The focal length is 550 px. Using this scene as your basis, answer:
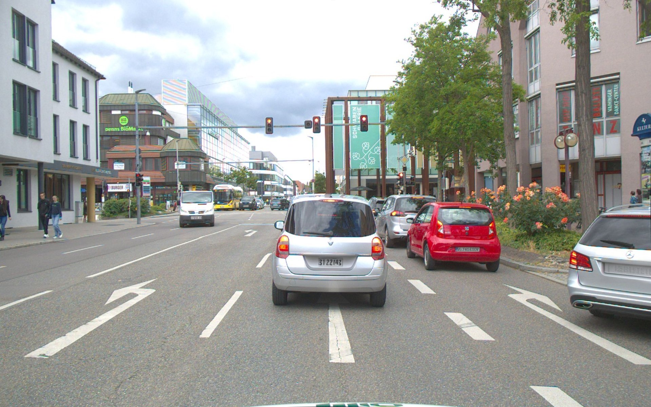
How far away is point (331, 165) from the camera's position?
65.5 m

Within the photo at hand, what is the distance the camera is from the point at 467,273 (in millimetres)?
11473

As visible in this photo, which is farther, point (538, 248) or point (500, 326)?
point (538, 248)

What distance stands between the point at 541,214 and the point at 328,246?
31.9 feet

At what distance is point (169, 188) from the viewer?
73.7 meters

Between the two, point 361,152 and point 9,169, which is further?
point 361,152

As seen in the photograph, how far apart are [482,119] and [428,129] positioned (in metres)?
3.04

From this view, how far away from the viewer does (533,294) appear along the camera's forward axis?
29.5ft

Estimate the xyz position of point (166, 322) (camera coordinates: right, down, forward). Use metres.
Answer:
(-2.01, 1.43, 6.71)

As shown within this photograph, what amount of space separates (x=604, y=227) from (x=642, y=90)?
2427 centimetres

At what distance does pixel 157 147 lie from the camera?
74.2 metres

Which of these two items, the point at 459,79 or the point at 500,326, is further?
the point at 459,79

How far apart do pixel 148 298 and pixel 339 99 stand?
58.9 metres

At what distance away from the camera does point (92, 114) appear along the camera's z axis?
39.9 metres

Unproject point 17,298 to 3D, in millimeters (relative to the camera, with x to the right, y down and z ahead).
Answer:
(-4698, 1404, 8206)

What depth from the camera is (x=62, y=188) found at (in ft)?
117

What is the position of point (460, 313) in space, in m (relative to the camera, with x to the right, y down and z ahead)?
(1.77, 1.47, 7.46)

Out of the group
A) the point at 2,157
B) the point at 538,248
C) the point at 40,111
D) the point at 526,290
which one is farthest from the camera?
the point at 40,111

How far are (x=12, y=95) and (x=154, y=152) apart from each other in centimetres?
4940

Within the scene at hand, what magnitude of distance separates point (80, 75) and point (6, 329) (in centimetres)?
3577

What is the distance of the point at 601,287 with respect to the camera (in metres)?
6.56

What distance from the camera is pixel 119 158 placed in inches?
2884

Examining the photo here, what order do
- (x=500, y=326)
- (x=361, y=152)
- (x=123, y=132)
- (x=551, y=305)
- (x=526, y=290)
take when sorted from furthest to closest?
(x=123, y=132), (x=361, y=152), (x=526, y=290), (x=551, y=305), (x=500, y=326)
